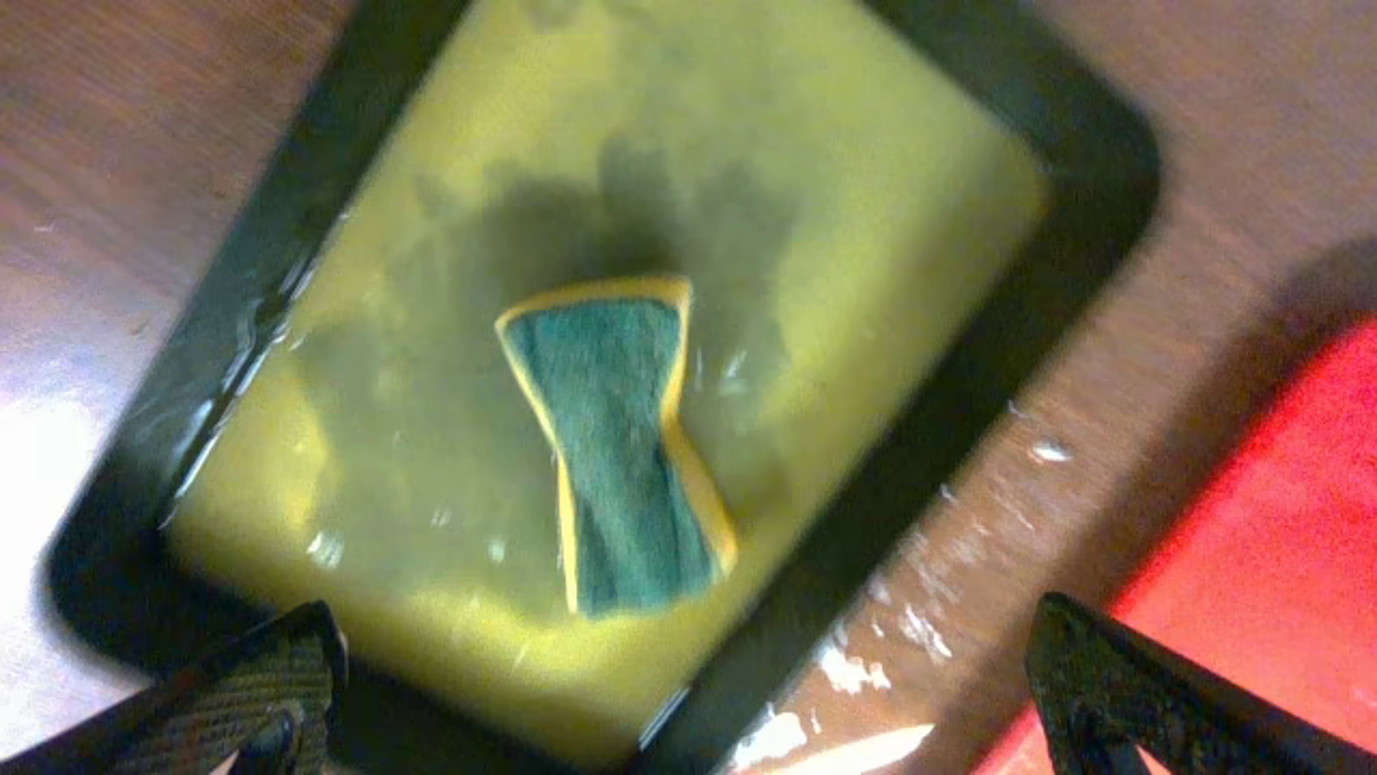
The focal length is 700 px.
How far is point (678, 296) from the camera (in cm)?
19.1
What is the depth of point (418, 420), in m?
0.212
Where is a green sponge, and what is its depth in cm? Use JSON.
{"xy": [594, 336], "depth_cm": 18.1}
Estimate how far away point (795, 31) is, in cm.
19.5
